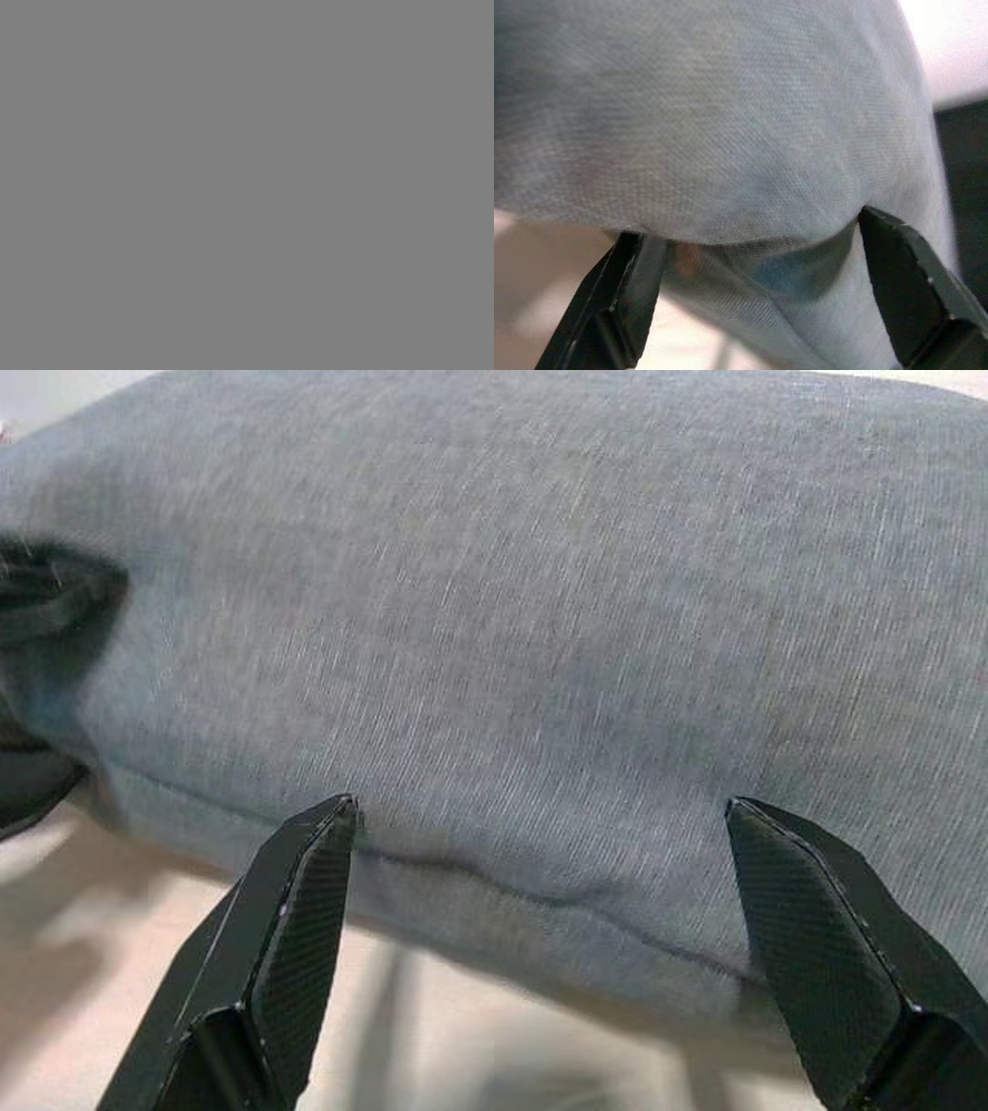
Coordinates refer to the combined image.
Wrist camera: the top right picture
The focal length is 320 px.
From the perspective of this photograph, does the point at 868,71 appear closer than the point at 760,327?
Yes

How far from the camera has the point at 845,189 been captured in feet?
0.30

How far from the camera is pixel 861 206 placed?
0.10 metres

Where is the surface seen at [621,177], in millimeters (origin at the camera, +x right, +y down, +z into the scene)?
(-24, -1, 62)

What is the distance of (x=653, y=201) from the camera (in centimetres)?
6.6

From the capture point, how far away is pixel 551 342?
64 millimetres

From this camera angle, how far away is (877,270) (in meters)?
0.09

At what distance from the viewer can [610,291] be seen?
0.231 ft

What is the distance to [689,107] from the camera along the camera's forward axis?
0.06m

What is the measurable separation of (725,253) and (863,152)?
5.1cm

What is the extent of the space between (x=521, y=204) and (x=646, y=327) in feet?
0.15

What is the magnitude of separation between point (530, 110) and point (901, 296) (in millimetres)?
95

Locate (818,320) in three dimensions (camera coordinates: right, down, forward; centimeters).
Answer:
(2.9, 5.0, 11.5)

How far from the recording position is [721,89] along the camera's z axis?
0.204 ft

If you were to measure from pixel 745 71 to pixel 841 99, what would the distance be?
0.102 ft

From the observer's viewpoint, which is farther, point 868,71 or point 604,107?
point 868,71

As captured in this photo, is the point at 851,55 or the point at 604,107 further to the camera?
the point at 851,55
